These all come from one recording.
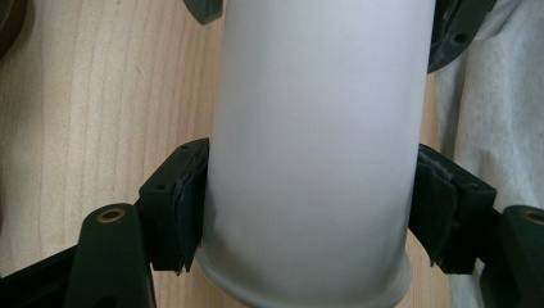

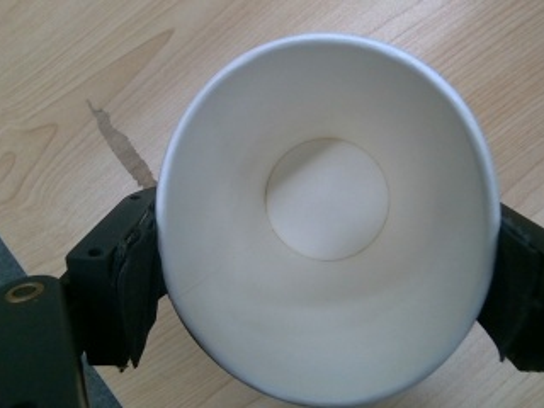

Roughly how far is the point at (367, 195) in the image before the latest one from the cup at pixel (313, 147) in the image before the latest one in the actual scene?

1.7 cm

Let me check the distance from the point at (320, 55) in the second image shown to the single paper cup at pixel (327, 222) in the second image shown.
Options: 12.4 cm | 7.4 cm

7.4 cm

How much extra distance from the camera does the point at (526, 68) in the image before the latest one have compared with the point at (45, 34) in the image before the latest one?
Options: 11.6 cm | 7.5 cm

7.5 cm

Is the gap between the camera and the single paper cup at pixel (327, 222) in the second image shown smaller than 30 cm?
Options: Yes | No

Yes

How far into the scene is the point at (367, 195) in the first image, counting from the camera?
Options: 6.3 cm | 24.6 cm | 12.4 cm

6.3 cm

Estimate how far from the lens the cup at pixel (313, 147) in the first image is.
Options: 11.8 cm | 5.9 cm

5.9 cm

